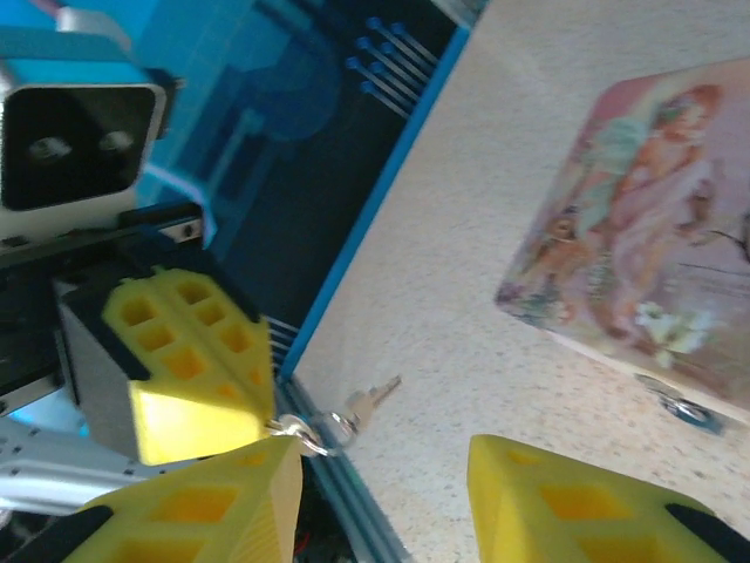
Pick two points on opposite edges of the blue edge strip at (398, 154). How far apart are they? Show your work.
True size ~ 70.4 cm
Edges: (281, 380), (465, 28)
Apparent size = sqrt((465 - 281)**2 + (380 - 28)**2) = 397 px
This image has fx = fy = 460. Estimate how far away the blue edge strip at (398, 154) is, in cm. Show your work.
Distance = focal length * true size / apparent size = 460 * 70.4 / 397 = 81.6 cm
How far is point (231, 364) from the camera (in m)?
0.144
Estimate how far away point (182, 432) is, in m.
0.135
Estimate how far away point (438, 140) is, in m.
0.682
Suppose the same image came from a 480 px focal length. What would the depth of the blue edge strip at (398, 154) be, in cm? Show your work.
Distance = focal length * true size / apparent size = 480 * 70.4 / 397 = 85.1 cm
